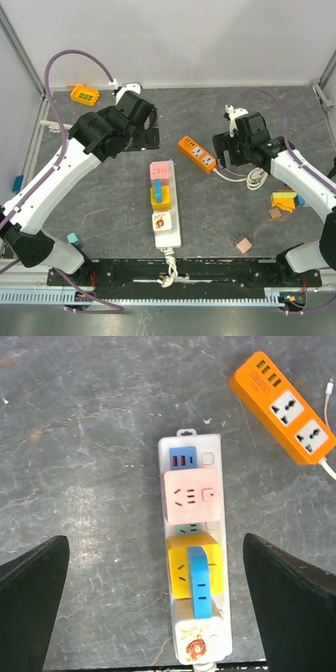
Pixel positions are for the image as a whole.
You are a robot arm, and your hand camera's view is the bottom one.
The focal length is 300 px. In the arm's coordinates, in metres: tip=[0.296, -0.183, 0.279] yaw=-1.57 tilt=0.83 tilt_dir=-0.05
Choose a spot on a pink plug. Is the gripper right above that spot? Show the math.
Pink plug: at (192, 495)
Where the gripper would land: (145, 507)
Error right in the picture ≈ 0.049 m
Error up in the picture ≈ 0.018 m
Picture right, in the arm's axes = (cos(yaw), sin(yaw)) = (cos(-1.57), sin(-1.57)) = (0.001, -1.000)
Picture up, in the arm's axes = (-sin(yaw), cos(yaw)) = (1.000, 0.001)
Move = error right · picture right + error up · picture up = 0.049 · (0.001, -1.000) + 0.018 · (1.000, 0.001) = (0.018, -0.049) m
Goal = tip + move = (0.296, -0.183) + (0.018, -0.049) = (0.314, -0.232) m
Distance to move = √(0.018² + (-0.049)²) = 0.052 m
Lined up (within 0.02 m)? 0.052 ≥ 0.02, so no
